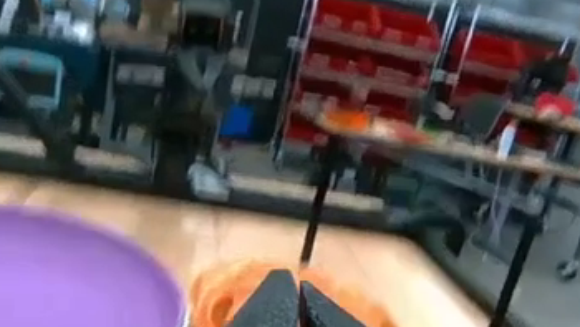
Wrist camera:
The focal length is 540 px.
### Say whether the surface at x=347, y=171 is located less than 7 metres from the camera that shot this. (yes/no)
yes

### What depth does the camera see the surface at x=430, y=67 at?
3.91 metres

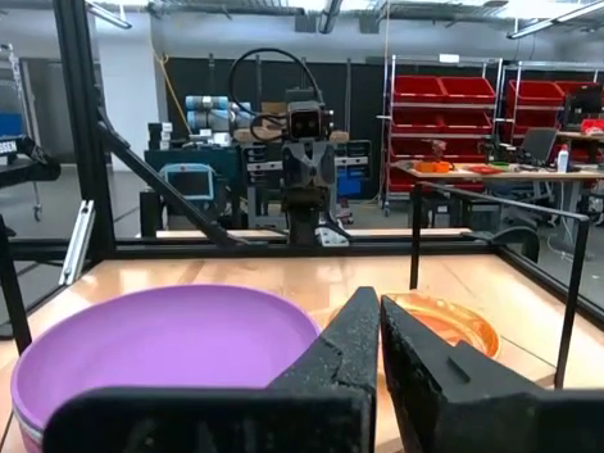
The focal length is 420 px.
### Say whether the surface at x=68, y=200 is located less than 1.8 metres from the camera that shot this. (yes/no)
no

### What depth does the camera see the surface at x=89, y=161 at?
0.69 metres

